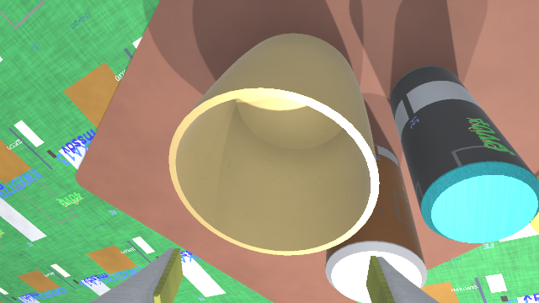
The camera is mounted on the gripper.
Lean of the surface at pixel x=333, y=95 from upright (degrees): 0°
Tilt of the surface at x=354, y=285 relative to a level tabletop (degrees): 0°
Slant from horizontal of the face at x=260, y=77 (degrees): 90°
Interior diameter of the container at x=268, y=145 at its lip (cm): 11.2 cm
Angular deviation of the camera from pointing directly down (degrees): 36°
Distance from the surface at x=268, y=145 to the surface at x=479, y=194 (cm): 18.6 cm
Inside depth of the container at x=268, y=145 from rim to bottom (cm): 11.6 cm
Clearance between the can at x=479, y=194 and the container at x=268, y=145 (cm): 2.0 cm
